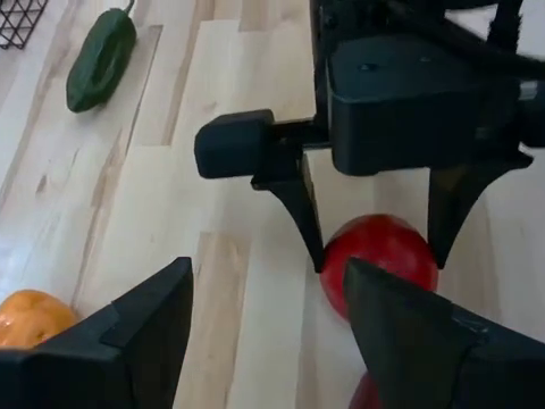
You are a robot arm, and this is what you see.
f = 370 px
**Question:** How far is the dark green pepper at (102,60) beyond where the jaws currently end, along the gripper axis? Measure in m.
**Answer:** 0.298 metres

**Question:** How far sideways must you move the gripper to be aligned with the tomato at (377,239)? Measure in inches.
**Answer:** right by 2.8 inches

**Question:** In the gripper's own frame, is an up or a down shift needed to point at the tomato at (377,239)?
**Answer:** down

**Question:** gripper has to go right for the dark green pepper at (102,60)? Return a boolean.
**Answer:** false

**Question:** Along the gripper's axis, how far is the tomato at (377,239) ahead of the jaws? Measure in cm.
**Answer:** 9.8 centimetres

